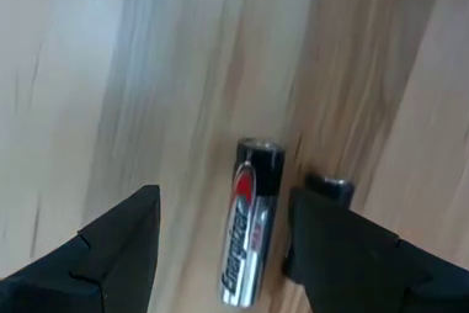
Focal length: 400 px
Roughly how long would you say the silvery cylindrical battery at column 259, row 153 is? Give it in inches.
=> 2
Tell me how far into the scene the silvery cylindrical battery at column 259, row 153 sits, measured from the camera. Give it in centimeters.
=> 11
